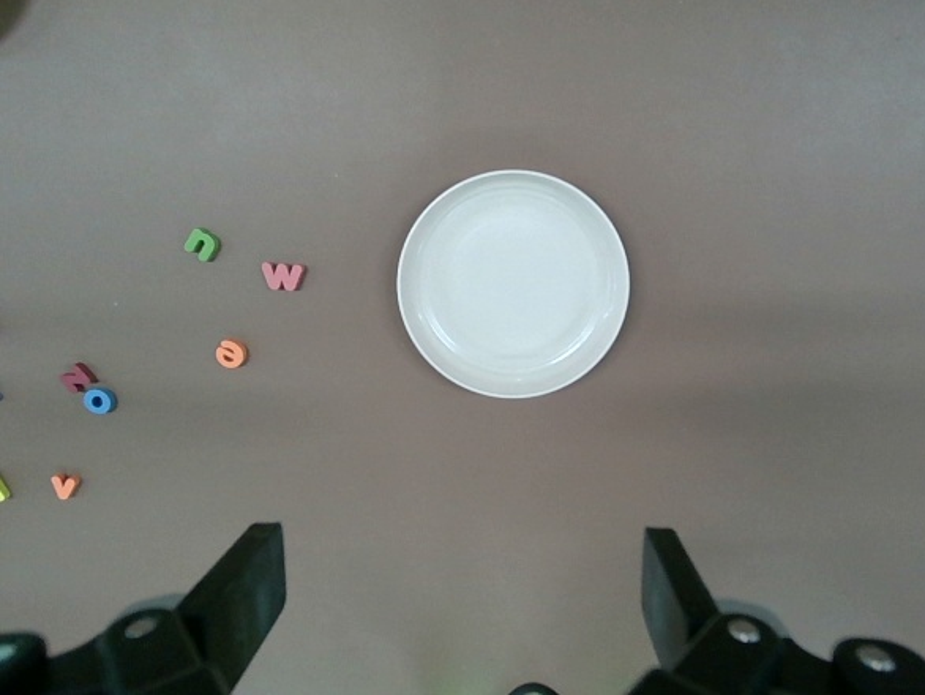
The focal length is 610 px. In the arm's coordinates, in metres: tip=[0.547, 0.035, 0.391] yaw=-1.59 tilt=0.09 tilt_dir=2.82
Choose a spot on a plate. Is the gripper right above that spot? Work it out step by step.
Plate: at (513, 264)
Where the gripper would land: (504, 296)
Error right in the picture ≈ 0.008 m
Error up in the picture ≈ 0.028 m
Picture right, in the arm's axes = (cos(yaw), sin(yaw)) = (cos(-1.59), sin(-1.59)) = (-0.019, -1.000)
Picture up, in the arm's axes = (-sin(yaw), cos(yaw)) = (1.000, -0.019)
Move = error right × picture right + error up × picture up = 0.008 × (-0.019, -1.000) + 0.028 × (1.000, -0.019) = (0.028, -0.009) m
Goal = tip + move = (0.547, 0.035) + (0.028, -0.009) = (0.575, 0.026) m
Distance to move = √(0.028² + (-0.009)²) = 0.029 m
Lined up (within 0.02 m)? 0.029 ≥ 0.02, so no
